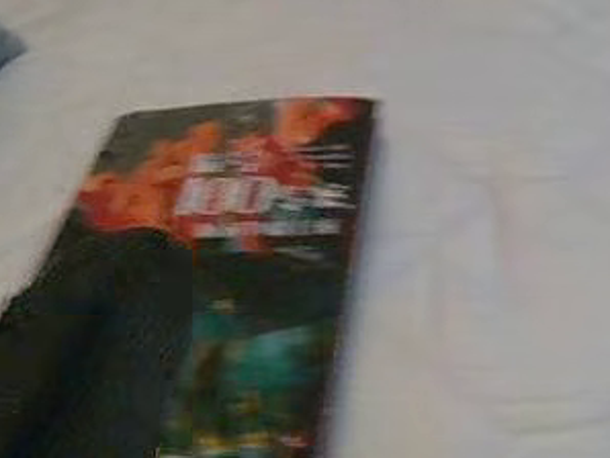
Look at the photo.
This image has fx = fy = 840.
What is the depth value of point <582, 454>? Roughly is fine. 11 inches
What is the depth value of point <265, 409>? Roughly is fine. 12 inches
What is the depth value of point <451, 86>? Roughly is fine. 17 inches
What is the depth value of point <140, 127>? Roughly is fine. 17 inches
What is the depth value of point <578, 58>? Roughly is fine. 18 inches
